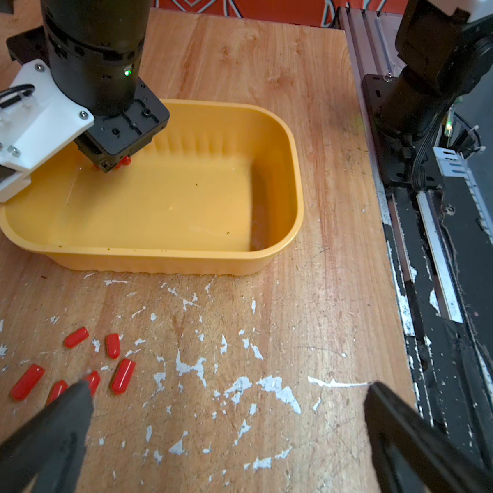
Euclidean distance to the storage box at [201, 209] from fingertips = 22 cm
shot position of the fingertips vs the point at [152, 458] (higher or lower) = higher
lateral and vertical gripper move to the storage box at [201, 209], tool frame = left 2 cm, down 2 cm
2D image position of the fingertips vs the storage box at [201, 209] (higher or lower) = lower
